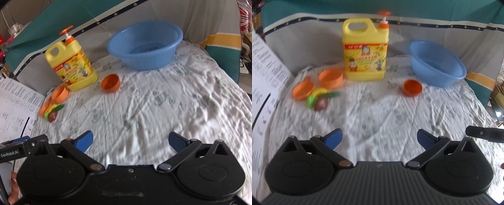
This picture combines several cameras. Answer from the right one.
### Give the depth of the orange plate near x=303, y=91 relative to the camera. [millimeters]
373 millimeters

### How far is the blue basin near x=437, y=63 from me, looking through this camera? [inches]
21 inches

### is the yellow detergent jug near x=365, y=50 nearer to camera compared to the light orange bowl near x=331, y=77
yep

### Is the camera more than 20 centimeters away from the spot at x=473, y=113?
yep

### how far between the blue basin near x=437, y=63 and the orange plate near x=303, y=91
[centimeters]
64 centimeters

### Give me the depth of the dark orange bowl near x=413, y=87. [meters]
0.40 meters

